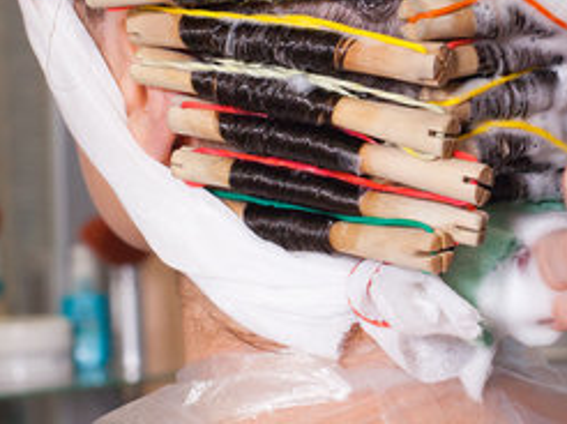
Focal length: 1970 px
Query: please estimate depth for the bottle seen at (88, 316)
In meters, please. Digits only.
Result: 1.8
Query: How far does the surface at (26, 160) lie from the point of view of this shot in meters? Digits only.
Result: 1.8
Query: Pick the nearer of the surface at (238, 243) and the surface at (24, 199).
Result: surface at (238, 243)
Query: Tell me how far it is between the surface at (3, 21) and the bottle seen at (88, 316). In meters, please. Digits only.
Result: 0.3
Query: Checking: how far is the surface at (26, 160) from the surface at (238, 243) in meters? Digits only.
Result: 1.0
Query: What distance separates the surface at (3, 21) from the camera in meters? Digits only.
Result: 1.8
